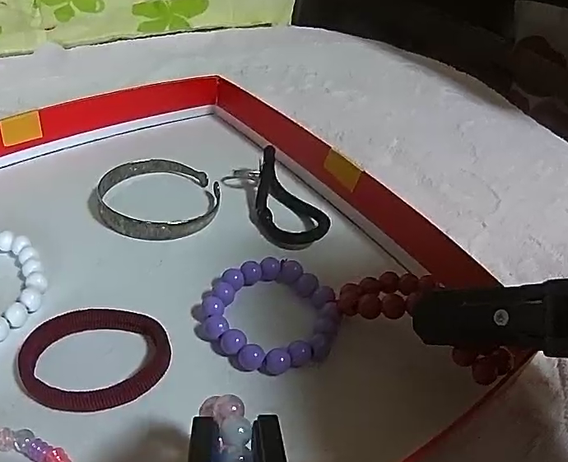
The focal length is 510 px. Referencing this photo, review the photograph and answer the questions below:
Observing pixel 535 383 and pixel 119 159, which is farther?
pixel 119 159

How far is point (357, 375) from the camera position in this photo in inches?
7.35

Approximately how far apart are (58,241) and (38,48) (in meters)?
0.36

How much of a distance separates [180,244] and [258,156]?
9.5 centimetres

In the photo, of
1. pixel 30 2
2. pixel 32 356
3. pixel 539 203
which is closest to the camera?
pixel 32 356

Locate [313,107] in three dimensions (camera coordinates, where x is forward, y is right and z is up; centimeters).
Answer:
(40.5, 2.5, 10.1)

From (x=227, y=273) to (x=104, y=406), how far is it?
0.08m

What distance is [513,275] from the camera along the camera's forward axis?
10.58 inches

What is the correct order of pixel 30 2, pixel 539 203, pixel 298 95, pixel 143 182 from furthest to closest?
pixel 30 2
pixel 298 95
pixel 539 203
pixel 143 182

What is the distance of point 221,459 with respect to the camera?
112 mm

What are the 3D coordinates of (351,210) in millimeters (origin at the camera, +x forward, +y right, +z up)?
(266, 36, 11)

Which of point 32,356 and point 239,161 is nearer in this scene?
point 32,356

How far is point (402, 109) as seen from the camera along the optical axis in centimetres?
43.9

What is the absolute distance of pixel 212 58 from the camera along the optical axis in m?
0.49

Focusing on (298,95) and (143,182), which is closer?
(143,182)

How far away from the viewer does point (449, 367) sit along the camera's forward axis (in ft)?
0.65

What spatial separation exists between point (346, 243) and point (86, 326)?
0.13 meters

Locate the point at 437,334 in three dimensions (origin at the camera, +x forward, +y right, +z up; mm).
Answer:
(167, 54, -35)

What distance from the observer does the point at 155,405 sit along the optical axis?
0.16m

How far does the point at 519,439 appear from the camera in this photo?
17.6cm

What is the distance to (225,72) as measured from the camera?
45.5 centimetres

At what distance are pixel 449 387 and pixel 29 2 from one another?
0.64 meters

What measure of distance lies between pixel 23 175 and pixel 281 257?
0.502 feet
